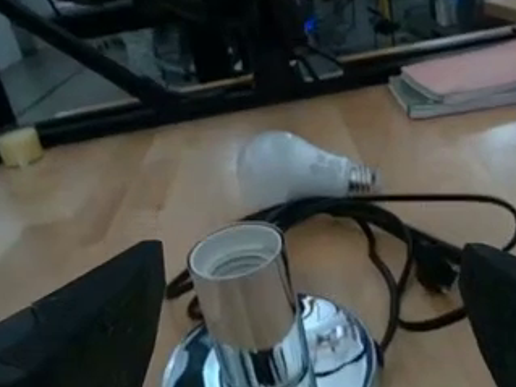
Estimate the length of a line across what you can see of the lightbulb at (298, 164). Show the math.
Real size ≈ 8.0 cm
Endpoints: (239, 174), (346, 157)
Apparent size = √((346 − 239)² + (174 − 157)²) = 108 px
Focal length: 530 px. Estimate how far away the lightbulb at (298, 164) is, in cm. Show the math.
Distance from the camera = focal length × real size ÷ apparent size = 530 × 8.0 ÷ 108 = 39.3 cm
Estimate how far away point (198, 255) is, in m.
0.212
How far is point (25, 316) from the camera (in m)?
0.073
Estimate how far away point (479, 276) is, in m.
0.098
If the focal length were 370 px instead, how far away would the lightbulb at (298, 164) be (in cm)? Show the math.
Distance from the camera = focal length × real size ÷ apparent size = 370 × 8.0 ÷ 108 = 27.4 cm
